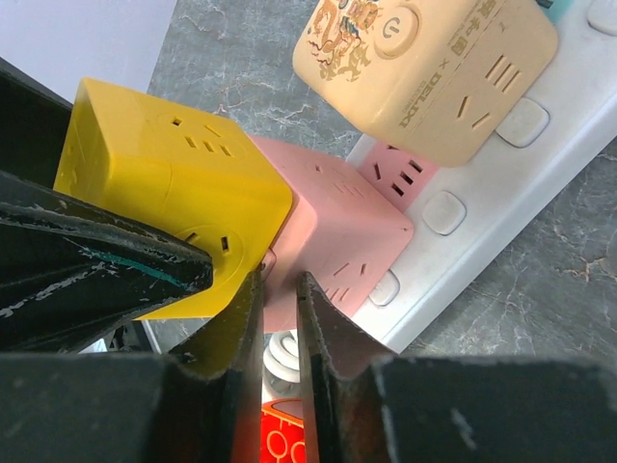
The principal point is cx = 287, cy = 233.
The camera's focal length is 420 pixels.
Operator: vector from the fingertips to the strip, camera axes (x right, y down, z forward), in cm?
Robot: [7.7, -3.4, 0.0]
